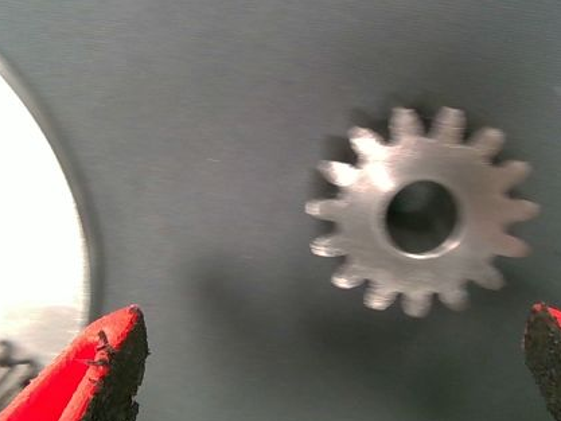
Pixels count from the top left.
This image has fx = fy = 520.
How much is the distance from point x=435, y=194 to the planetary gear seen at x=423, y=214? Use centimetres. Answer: I get 0.5 cm.
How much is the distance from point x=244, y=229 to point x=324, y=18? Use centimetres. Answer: I get 5.3 cm.
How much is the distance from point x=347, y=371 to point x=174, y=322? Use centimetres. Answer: I get 4.8 cm.
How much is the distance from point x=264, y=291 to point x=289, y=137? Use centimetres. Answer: I get 4.0 cm.
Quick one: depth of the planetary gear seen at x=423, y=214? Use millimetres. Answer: The camera is 116 mm from the planetary gear seen at x=423, y=214.
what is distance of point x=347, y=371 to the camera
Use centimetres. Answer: Looks like 14.0 cm.
